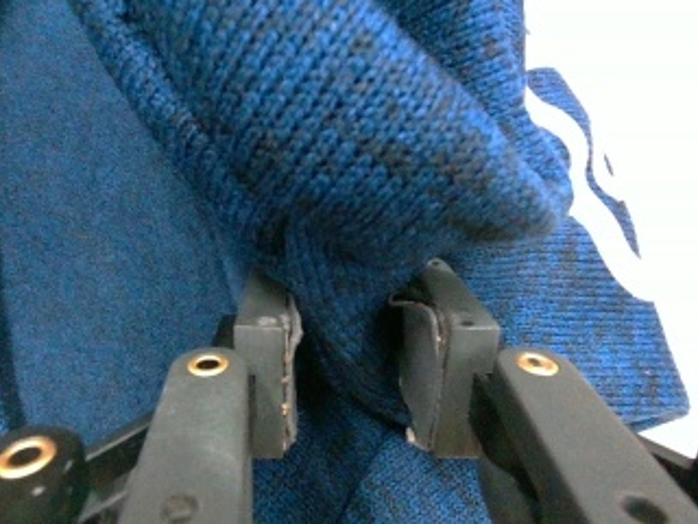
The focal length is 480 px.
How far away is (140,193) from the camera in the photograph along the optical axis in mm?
124

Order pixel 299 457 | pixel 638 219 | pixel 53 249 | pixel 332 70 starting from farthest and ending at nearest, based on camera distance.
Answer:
pixel 638 219 > pixel 53 249 > pixel 299 457 > pixel 332 70

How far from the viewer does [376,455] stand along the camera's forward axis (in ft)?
0.32

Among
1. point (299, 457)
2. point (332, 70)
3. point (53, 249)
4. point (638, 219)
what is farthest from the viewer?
point (638, 219)

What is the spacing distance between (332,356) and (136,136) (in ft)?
0.28

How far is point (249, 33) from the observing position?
62 mm

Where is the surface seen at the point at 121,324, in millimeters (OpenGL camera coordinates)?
(-60, -16, -120)

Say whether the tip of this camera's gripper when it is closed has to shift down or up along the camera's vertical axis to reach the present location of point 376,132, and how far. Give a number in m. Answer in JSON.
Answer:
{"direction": "up", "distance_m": 0.024}

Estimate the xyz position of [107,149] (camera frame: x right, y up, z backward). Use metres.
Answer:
(-0.068, 0.032, -0.127)

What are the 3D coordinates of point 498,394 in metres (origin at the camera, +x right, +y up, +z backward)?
(0.021, -0.019, -0.071)

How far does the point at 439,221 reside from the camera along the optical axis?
0.07 m

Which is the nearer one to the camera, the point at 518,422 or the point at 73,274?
the point at 518,422

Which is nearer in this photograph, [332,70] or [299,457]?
[332,70]

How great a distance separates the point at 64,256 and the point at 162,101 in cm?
7.8

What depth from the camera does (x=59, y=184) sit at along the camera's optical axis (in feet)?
0.39

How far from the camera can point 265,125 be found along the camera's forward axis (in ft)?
0.21

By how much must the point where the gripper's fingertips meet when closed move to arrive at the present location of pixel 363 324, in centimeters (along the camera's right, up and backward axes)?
(0.4, -0.5, 2.1)

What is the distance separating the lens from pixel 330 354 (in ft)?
0.30

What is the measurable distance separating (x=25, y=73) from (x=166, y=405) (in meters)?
0.13

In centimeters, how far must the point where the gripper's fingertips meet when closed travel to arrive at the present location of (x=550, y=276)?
5.2

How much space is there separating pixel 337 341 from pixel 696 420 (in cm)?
9.5

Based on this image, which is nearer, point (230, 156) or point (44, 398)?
point (230, 156)

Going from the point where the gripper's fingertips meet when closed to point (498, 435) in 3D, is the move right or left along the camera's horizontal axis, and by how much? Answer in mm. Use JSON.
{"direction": "right", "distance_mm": 23}

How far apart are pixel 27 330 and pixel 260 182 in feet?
0.26

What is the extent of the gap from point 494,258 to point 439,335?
0.139 feet

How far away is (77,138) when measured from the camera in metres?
0.13

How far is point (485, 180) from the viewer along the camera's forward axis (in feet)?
0.23
